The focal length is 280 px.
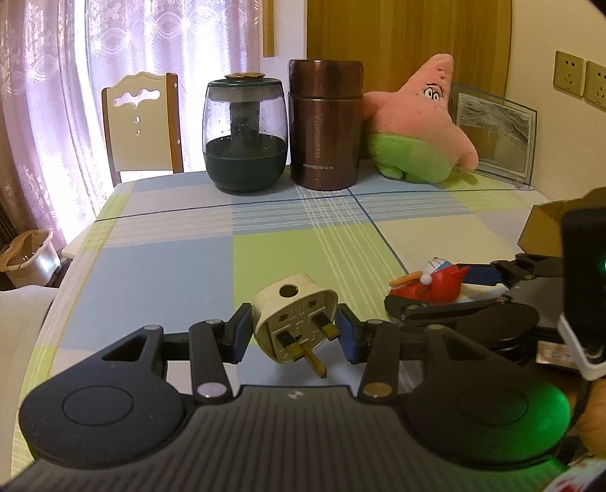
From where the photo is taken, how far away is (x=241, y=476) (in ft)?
0.12

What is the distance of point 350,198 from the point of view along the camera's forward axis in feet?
1.30

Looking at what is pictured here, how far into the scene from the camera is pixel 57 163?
1011mm

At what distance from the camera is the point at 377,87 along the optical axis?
43.3 cm

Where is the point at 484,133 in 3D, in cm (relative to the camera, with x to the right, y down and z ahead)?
(38.7, -21.8, 45.4)

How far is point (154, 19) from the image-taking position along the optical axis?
2.645ft

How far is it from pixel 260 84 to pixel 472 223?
13.69 inches

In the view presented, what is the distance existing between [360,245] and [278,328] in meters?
0.20

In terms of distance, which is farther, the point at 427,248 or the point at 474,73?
the point at 474,73

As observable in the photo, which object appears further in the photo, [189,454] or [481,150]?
[481,150]

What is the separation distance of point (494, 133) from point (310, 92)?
40.4 centimetres

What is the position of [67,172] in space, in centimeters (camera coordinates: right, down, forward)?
(-114.4, -34.4, 105.4)

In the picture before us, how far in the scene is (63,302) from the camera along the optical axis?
22.0 centimetres

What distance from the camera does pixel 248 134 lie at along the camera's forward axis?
1.183ft

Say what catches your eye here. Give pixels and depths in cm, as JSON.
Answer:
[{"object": "chair", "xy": [140, 125], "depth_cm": 88.3}, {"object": "toy", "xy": [428, 284], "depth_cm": 21.1}, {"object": "cream three-pin plug", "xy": [295, 322], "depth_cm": 13.7}]

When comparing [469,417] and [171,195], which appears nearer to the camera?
[469,417]

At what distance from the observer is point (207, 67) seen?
1.03 metres

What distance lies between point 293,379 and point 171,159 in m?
0.96
